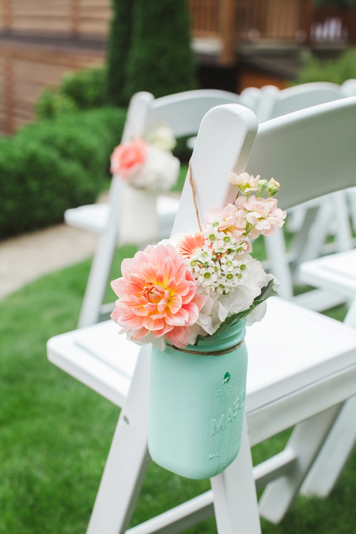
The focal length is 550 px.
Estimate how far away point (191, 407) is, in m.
0.754
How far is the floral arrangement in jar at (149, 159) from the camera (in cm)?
213.9
